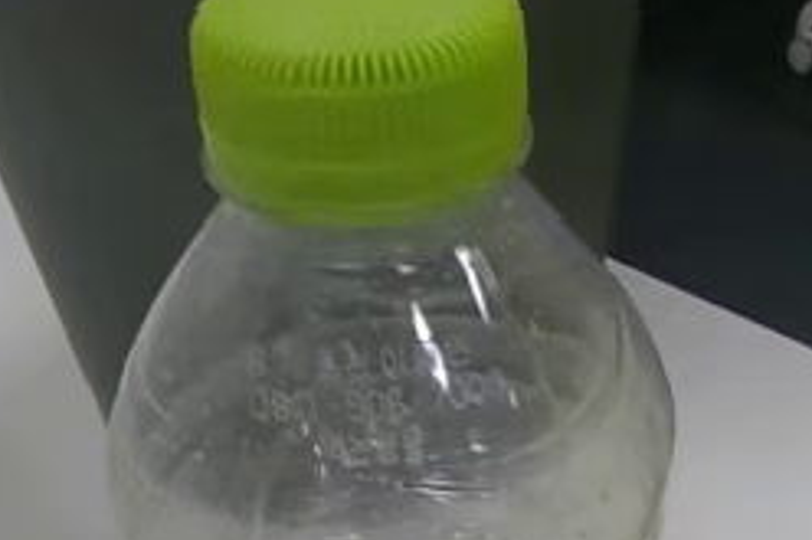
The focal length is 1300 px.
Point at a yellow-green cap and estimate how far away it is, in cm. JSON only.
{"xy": [315, 83], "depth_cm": 10.9}
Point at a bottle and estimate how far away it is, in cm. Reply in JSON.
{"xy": [391, 499], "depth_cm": 12.3}
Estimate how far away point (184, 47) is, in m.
0.25
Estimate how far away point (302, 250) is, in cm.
11.9
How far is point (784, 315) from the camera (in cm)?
163.9
